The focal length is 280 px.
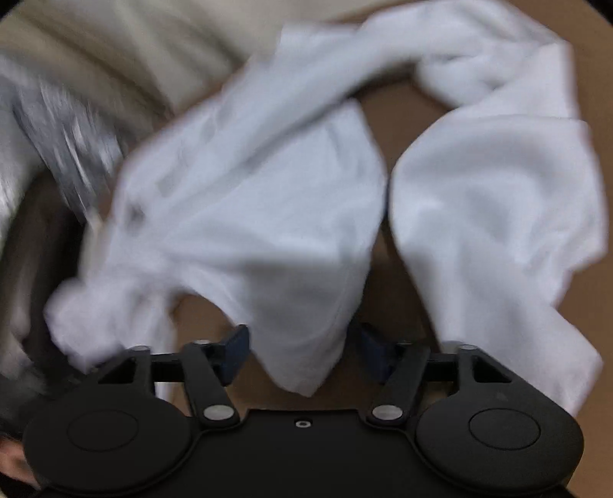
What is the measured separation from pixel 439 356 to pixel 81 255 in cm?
63.5

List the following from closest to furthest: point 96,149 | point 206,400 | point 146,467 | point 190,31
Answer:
point 146,467, point 206,400, point 190,31, point 96,149

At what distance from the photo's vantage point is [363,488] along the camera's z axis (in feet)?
0.12

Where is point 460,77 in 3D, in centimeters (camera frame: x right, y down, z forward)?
(11.6, -13.6, 15.5)

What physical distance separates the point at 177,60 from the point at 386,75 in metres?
0.68

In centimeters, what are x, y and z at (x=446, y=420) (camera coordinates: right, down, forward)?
(3.1, 3.4, 5.0)

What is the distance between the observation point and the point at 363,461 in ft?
0.14

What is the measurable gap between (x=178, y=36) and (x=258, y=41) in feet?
0.70

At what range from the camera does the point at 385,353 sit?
9.0cm

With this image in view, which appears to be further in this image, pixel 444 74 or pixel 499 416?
pixel 444 74

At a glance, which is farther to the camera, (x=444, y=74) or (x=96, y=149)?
(x=96, y=149)

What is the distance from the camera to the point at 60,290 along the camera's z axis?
0.41 metres

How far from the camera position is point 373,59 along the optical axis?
0.636 feet

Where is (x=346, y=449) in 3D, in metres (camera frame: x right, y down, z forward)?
(0.008, 0.036, 0.046)

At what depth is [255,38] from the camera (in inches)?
18.90

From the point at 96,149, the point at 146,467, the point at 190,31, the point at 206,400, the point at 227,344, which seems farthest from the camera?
the point at 96,149

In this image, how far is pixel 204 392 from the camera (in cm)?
6.4

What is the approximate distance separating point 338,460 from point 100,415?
5.2cm

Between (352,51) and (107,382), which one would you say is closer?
(107,382)

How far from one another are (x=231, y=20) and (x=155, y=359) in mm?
670

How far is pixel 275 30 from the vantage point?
18.14 inches

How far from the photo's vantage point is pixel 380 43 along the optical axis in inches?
7.53
